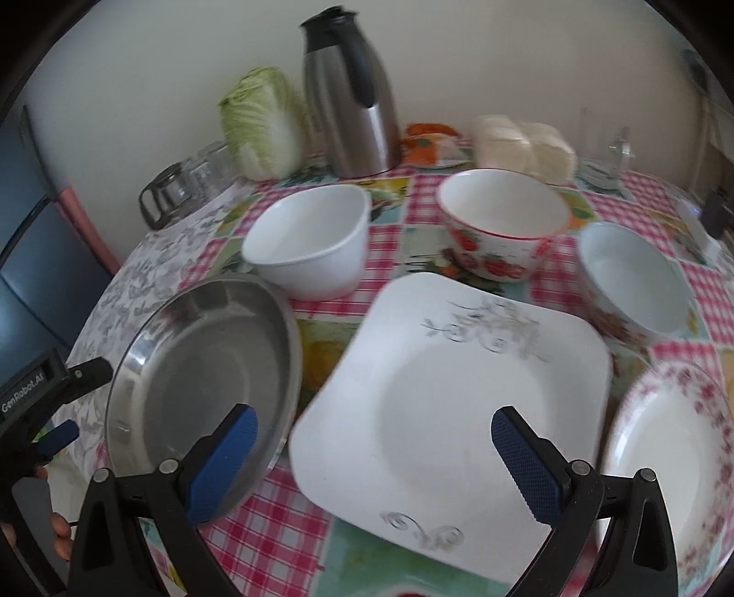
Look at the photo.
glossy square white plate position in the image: (458, 395)
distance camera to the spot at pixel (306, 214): 10.5 inches
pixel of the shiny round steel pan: (201, 367)
